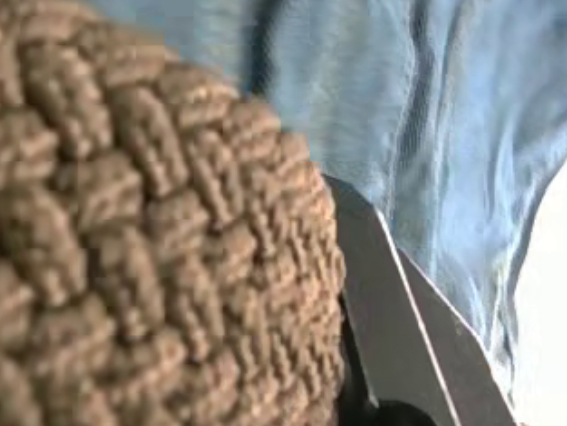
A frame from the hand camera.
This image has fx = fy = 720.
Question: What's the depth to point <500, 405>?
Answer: 64mm.

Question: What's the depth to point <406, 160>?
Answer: 209mm.

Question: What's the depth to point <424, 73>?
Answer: 218mm.

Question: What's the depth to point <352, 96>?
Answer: 180mm.

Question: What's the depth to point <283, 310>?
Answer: 59mm.

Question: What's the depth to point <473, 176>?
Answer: 283mm.

